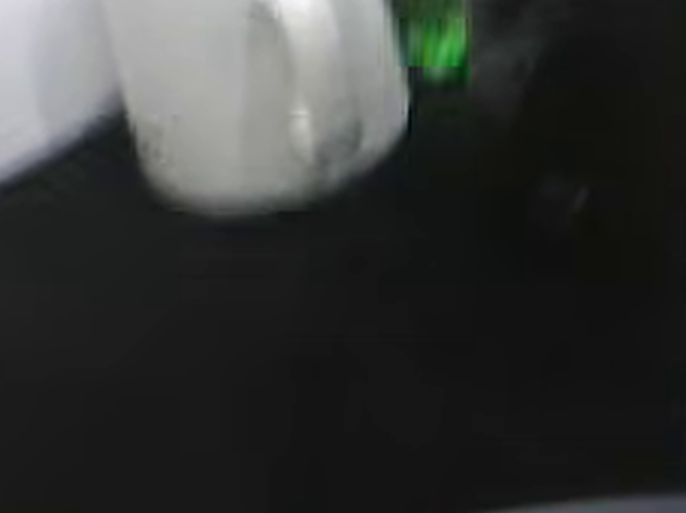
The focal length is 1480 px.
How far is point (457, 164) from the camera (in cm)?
44.1
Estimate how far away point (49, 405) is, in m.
0.379
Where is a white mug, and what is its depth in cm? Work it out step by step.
Pixel: (261, 70)
Edge pixels: (119, 61), (384, 1)
Apparent span = sqrt((384 - 119)^2 + (61 - 1)^2) = 272 px
Physical span ≈ 8.2 cm
Depth = focal length * physical span / apparent span = 1480 * 8.2 / 272 = 44.6 cm
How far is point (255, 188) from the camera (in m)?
0.442
